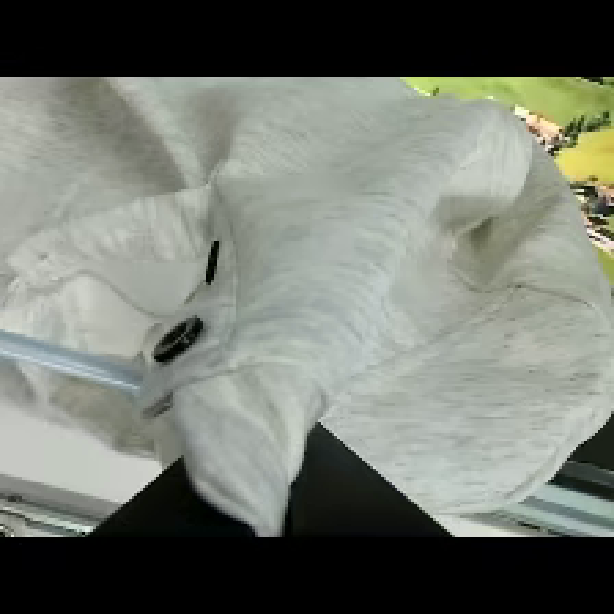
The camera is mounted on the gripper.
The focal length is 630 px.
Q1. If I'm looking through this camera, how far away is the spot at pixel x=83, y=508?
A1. 526 millimetres

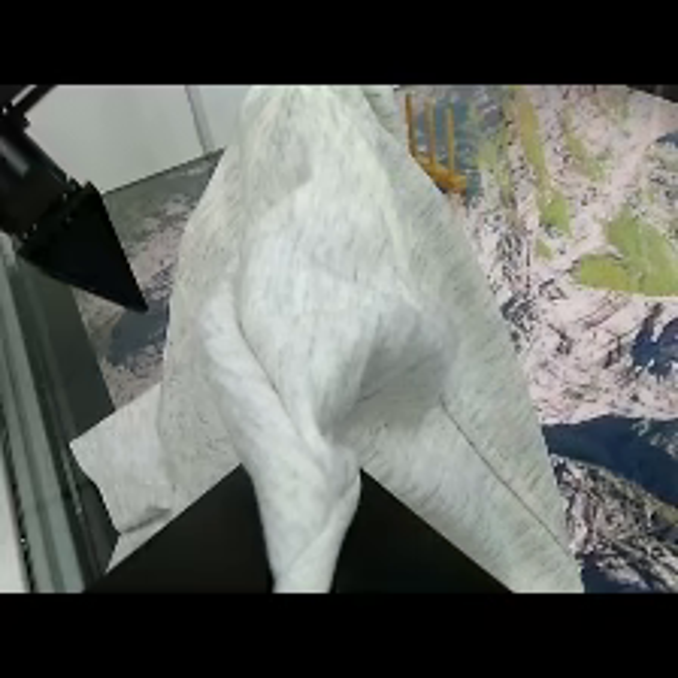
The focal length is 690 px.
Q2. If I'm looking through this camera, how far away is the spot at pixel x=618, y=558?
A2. 500 millimetres

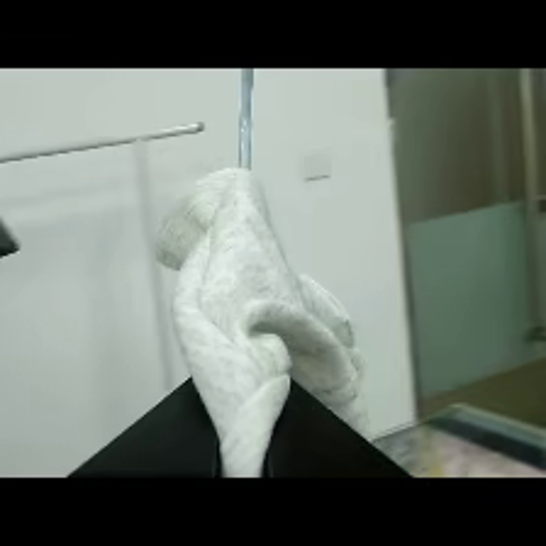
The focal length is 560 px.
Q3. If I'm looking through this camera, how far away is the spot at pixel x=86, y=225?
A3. 998 millimetres

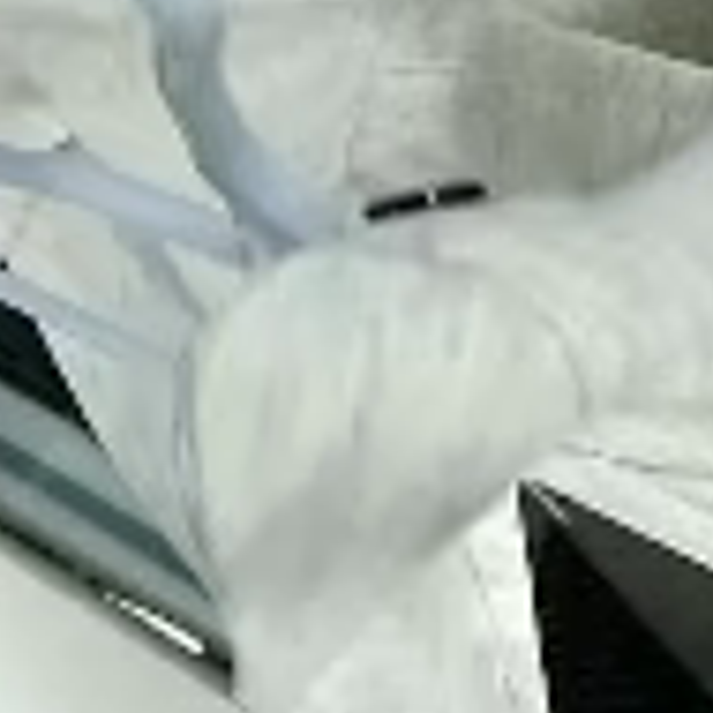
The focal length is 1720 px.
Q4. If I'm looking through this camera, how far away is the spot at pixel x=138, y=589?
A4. 539 millimetres

